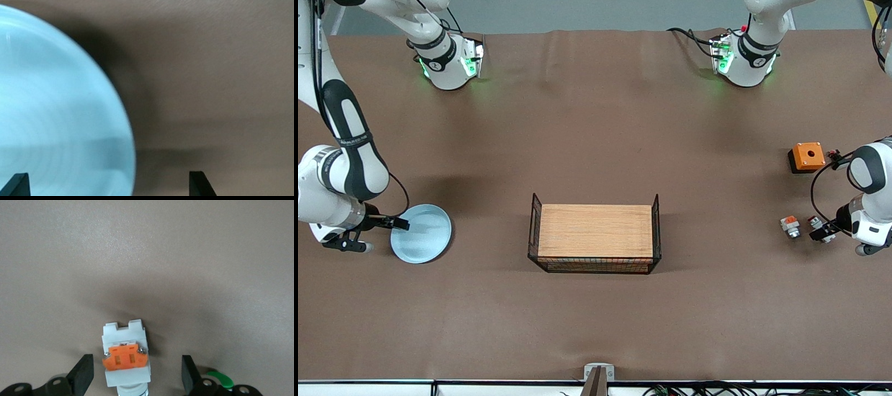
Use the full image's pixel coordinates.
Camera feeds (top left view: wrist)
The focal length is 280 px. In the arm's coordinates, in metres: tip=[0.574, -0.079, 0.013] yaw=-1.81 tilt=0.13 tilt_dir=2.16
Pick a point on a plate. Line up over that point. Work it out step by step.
Plate: at (4, 126)
Where the gripper would land: (112, 166)
Gap right in the picture ≈ -0.071 m
Gap up in the picture ≈ 0.024 m
Picture right, in the arm's axes = (cos(yaw), sin(yaw)) = (cos(-1.81), sin(-1.81)) = (-0.237, -0.972)
Picture up, in the arm's axes = (-sin(yaw), cos(yaw)) = (0.972, -0.237)
Move = gap right × picture right + gap up × picture up = -0.071 × (-0.237, -0.972) + 0.024 × (0.972, -0.237) = (0.040, 0.063) m
New position = tip + move = (0.574, -0.079) + (0.040, 0.063) = (0.614, -0.016) m
Length of the move = √(0.040² + 0.063²) = 0.075 m
Already lined up (within 0.02 m)? 0.075 ≥ 0.02, so no
